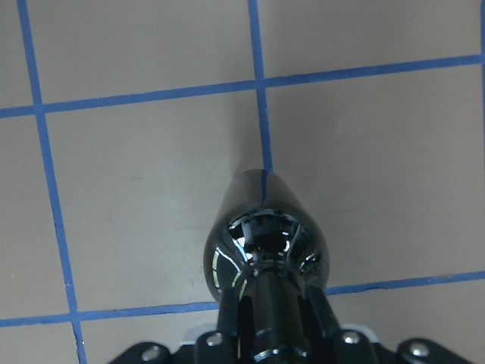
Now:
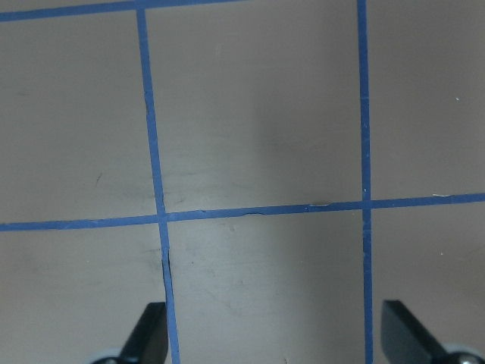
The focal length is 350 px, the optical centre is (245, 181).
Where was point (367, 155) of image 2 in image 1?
out of view
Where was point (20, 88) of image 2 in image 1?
[134, 172]
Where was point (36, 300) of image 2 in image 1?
out of view
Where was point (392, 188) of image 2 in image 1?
out of view
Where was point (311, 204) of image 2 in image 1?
[435, 275]
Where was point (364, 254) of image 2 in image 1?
out of view
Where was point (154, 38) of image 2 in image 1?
[274, 117]
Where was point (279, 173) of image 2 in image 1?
[402, 246]
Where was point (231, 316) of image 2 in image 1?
out of view
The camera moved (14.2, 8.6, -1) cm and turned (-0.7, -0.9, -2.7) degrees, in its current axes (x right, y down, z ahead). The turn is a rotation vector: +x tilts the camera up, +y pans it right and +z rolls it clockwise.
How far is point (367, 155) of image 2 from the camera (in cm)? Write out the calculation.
Match in image 1: out of view, so can't triangulate
Estimated depth ≈ 40.0 cm
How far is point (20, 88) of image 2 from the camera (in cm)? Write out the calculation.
Match in image 1: (134, 172)
Lens distortion: small
Without the rotation = (134, 172) rotated by (0.7, 0.9, 2.7) degrees = (141, 163)
Parallax in x = 141 − 20 = 121 px
Pixels from centre = 141 − 245 = -104 px
Depth = (focal length × move right − pixels from centre × move ahead) ÷ parallax = (350 × 14.2 − (-104) × (-1)) ÷ 121 = (4970 − 104) ÷ 121 = 4866 ÷ 121 = 40.2 cm
